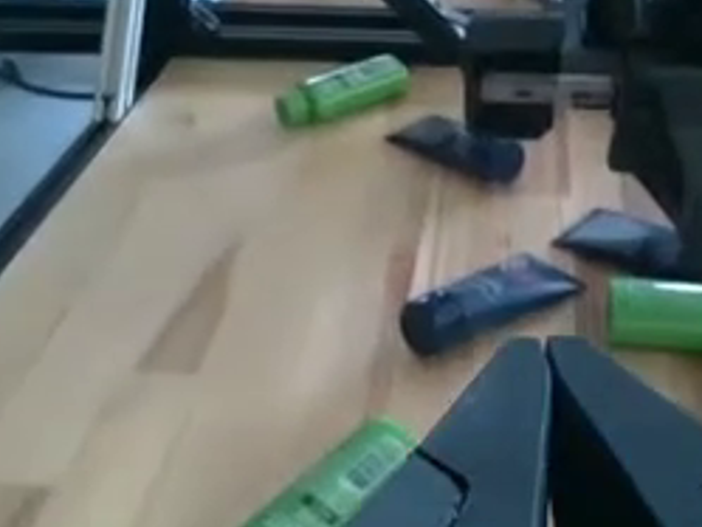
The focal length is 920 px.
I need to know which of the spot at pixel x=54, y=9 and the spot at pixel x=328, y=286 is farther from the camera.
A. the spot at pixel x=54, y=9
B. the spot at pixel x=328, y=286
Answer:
A.
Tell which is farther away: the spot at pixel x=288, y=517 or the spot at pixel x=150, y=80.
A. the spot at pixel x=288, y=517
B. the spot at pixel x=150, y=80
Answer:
B.
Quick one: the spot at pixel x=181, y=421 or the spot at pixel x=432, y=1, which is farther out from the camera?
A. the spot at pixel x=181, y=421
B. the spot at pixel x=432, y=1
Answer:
B.
